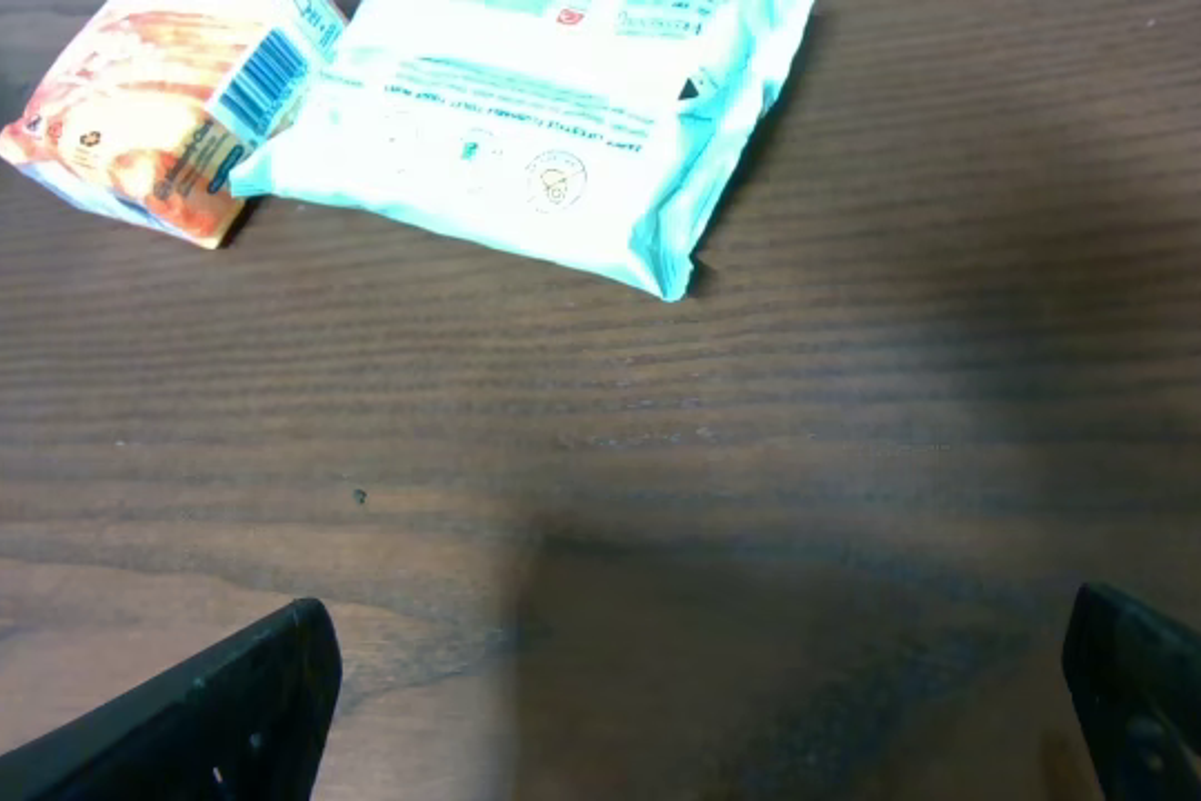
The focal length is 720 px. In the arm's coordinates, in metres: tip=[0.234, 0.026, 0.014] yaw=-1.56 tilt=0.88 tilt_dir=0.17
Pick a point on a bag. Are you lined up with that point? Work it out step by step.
Bag: at (523, 123)
Spot straight below the gripper: (722, 676)
Gap right in the image ≈ -0.034 m
Gap up in the image ≈ 0.099 m
Image right, in the arm's axes = (cos(yaw), sin(yaw)) = (cos(-1.56), sin(-1.56)) = (0.011, -1.000)
Image up, in the arm's axes = (-sin(yaw), cos(yaw)) = (1.000, 0.011)
Move = gap right * image right + gap up * image up = -0.034 * (0.011, -1.000) + 0.099 * (1.000, 0.011) = (0.099, 0.035) m
New position = tip + move = (0.234, 0.026) + (0.099, 0.035) = (0.333, 0.061) m
Length of the move = sqrt(0.099^2 + 0.035^2) = 0.105 m
Lined up (within 0.02 m)? 0.105 >= 0.02, so no
